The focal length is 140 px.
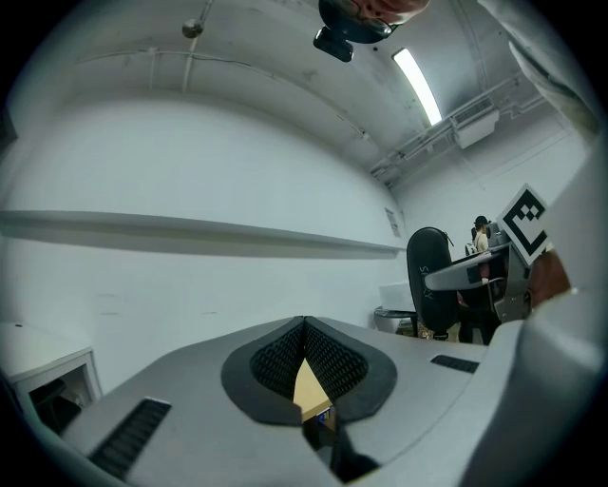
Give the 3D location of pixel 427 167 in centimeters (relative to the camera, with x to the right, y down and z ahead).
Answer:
(285.2, -176.5, 245.3)

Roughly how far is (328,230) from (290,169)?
67.7 cm

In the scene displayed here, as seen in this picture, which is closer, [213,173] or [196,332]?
[196,332]

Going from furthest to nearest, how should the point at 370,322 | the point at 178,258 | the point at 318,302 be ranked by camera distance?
the point at 370,322
the point at 318,302
the point at 178,258

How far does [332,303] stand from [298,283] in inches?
15.48

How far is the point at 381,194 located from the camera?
101.33 inches

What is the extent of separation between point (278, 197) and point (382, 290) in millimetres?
1332

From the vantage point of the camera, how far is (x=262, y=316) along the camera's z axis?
879mm

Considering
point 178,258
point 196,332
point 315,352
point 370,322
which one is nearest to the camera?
point 315,352

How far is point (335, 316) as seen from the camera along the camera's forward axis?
1.22 meters

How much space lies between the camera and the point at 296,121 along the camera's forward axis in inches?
64.94

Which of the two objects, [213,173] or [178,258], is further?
[213,173]

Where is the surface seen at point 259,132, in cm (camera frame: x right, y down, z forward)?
(-45.5, -114.8, 121.7)

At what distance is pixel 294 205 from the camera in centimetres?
112.8

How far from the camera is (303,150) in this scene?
4.967 feet

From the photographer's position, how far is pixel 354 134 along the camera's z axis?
6.253 feet

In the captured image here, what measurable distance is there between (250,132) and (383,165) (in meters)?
2.62

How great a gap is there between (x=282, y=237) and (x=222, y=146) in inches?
34.96

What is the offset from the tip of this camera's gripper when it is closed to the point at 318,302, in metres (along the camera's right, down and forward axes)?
(0.116, 0.445, 1.051)

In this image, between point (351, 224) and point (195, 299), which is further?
point (351, 224)

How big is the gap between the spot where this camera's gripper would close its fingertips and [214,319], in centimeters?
90.1

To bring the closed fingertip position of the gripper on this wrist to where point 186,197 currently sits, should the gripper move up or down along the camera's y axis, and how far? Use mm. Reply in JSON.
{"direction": "up", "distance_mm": 330}

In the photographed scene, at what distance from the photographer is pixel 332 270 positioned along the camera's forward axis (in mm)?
1365

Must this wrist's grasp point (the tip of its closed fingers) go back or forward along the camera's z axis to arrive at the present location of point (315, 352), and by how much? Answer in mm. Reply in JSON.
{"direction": "back", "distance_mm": 19}

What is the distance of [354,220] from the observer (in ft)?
5.24

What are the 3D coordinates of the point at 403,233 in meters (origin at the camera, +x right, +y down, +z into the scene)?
(2.077, -0.228, 2.651)

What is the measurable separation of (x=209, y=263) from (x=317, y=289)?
33.78 inches
